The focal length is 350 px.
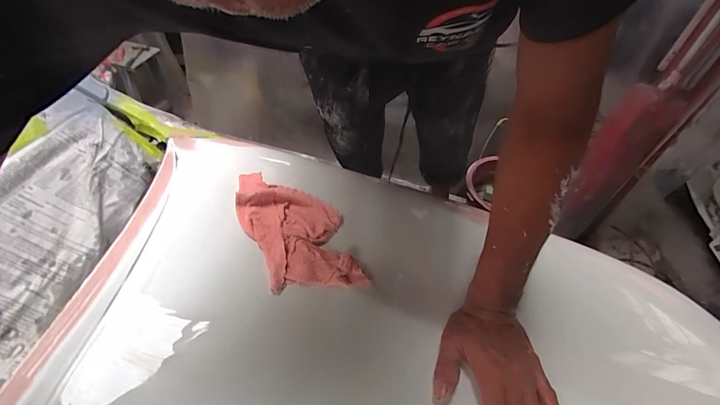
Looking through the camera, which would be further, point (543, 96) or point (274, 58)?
point (274, 58)

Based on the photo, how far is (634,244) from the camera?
2126 mm

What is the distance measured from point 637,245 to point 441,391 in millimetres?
2383

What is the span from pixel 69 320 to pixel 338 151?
72.3 centimetres

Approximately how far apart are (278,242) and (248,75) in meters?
1.862

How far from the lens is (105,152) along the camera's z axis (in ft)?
1.807

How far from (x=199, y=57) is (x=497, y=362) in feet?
6.988

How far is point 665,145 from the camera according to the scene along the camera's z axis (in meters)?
1.535

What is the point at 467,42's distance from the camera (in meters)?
0.323

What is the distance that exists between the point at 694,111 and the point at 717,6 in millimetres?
373

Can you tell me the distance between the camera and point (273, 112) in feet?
6.938

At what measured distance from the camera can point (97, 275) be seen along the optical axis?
41.0 centimetres

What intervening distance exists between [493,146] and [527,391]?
2.833 feet

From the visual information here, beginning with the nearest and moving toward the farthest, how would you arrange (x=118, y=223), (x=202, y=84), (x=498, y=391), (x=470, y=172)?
1. (x=498, y=391)
2. (x=118, y=223)
3. (x=470, y=172)
4. (x=202, y=84)

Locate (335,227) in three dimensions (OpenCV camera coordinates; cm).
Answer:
(-3.6, 3.7, 51.3)

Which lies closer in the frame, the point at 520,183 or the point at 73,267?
the point at 520,183

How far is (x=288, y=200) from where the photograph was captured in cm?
53.6

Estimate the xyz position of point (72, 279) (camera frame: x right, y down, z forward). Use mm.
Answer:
(-366, 98, 447)

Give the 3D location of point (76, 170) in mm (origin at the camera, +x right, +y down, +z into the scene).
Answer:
(-410, -46, 508)

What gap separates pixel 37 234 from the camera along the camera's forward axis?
1.465 ft

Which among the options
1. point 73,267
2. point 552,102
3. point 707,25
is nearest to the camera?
point 552,102

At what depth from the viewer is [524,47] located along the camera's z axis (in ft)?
0.988

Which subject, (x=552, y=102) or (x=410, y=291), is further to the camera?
(x=410, y=291)
